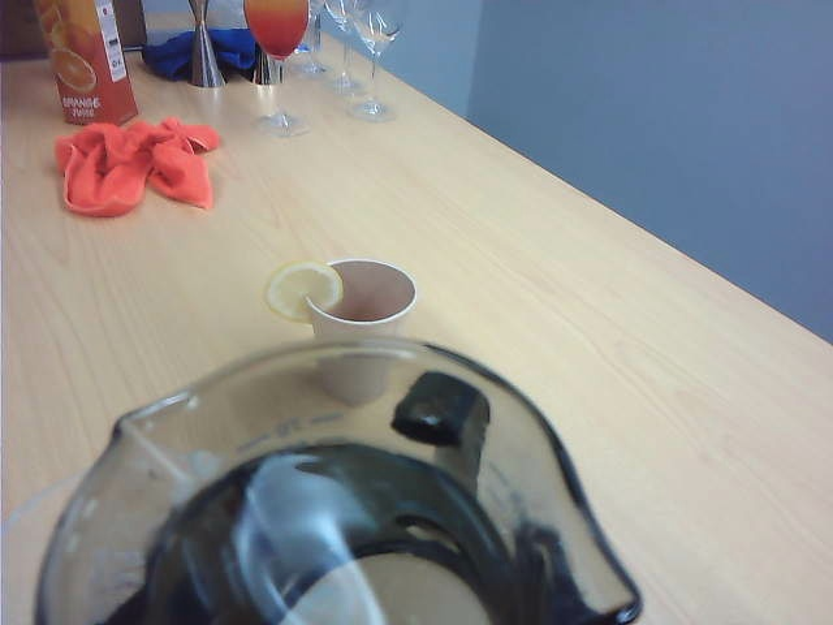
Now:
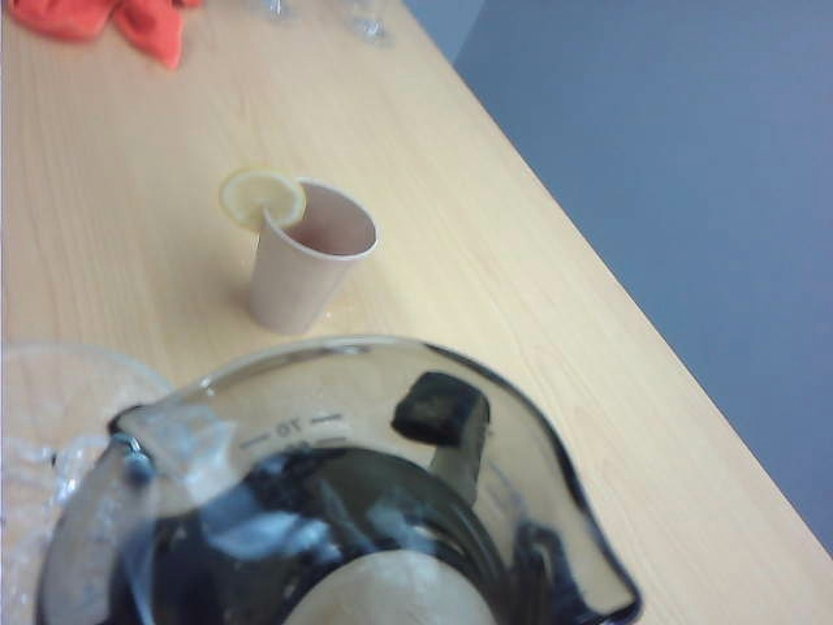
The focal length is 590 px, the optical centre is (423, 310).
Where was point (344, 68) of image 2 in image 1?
[356, 152]
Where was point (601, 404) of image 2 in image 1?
[702, 380]
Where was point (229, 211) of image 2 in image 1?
[278, 310]
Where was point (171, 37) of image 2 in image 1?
[200, 181]
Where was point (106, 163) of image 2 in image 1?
[173, 305]
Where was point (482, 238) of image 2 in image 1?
[528, 258]
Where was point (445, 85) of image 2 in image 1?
[454, 132]
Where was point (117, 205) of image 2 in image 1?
[190, 337]
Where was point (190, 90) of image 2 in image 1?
[228, 219]
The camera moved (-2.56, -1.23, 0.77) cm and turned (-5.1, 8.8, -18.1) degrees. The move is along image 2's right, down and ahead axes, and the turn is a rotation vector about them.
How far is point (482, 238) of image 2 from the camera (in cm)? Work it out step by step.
In image 1: (528, 258)
Lens distortion: small
With the camera's turn undone = (528, 258) rotated by (5.1, -8.8, 18.1) degrees = (457, 228)
Shift in x = 457 - 482 = -25 px
Pixels from centre = 457 - 423 = 34 px
Depth = (focal length * move right - pixels from centre * move ahead) / shift = (590 * (-2.56) - 34 * 0.77) / (-25) = (-1510.4 - 26.18) / (-25) = -1536.58 / (-25) = 61.5 cm
